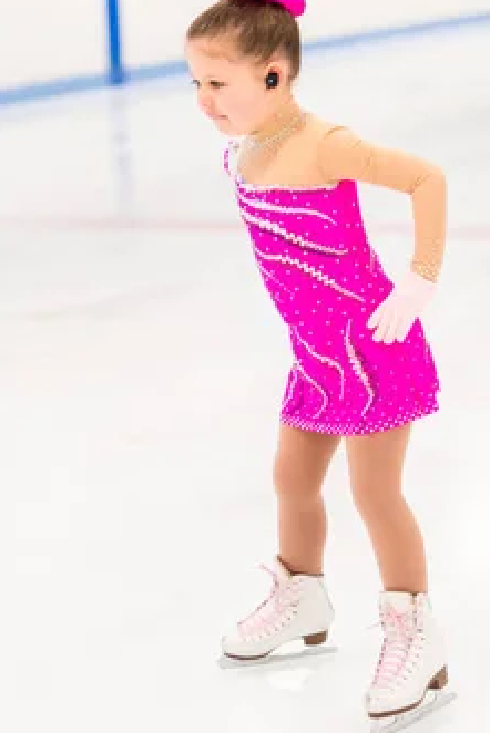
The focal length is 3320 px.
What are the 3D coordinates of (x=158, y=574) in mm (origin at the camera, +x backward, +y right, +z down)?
(-4510, -117, 283)

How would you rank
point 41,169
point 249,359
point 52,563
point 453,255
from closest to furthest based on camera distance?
point 52,563
point 249,359
point 453,255
point 41,169

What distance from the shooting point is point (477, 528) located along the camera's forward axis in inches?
188

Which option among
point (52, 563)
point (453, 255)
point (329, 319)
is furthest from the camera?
point (453, 255)

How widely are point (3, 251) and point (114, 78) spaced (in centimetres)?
1013

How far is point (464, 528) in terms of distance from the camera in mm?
4786

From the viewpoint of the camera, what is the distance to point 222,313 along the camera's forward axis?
25.7ft

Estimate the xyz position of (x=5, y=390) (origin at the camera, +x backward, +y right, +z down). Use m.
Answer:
(-6.52, -0.47, 0.05)

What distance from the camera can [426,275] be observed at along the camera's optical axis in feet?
10.8

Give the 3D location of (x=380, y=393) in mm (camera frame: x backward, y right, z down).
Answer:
(-3467, 141, 28)

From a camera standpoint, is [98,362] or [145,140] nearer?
[98,362]

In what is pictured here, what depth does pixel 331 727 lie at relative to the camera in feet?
11.7

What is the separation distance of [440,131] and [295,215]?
10987 millimetres

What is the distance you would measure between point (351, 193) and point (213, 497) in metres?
1.78

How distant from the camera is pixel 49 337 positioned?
7.43 metres

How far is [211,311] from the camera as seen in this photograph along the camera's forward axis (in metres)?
7.88

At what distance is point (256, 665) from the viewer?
3907 mm

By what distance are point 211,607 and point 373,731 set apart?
79 cm

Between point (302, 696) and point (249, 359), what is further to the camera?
point (249, 359)

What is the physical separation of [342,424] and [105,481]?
1854 millimetres

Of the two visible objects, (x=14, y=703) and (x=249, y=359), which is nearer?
(x=14, y=703)

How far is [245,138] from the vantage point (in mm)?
3497

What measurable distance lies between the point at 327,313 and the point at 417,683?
0.42 meters
